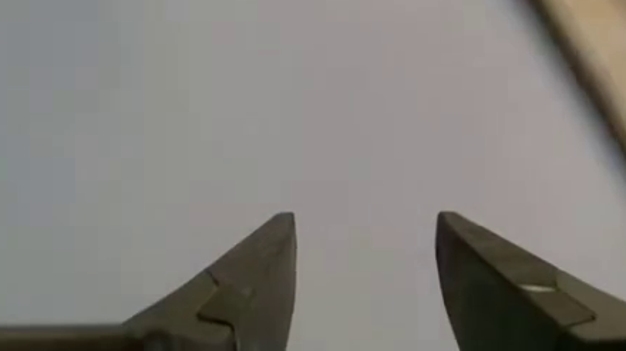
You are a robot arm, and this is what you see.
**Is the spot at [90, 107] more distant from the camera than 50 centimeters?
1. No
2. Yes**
1

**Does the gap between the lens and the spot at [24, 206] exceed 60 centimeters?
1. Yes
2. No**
2

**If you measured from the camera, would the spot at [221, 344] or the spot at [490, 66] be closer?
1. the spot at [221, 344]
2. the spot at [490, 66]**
1

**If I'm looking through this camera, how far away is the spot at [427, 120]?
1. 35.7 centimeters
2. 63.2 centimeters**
1

